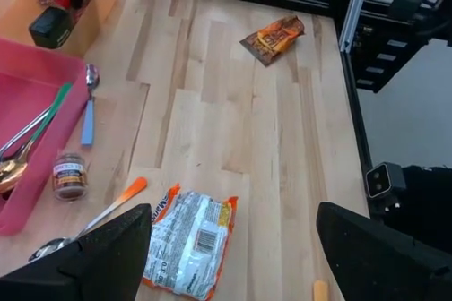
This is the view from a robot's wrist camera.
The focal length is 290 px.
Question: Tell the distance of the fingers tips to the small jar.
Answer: About 30.6 centimeters

